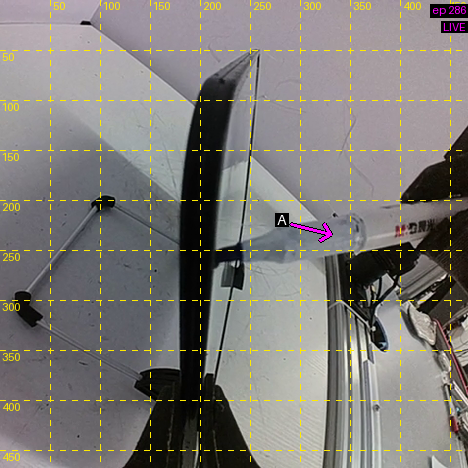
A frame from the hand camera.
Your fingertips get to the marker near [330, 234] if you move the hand three centimetres to the right, six centimetres up and zero centimetres back.
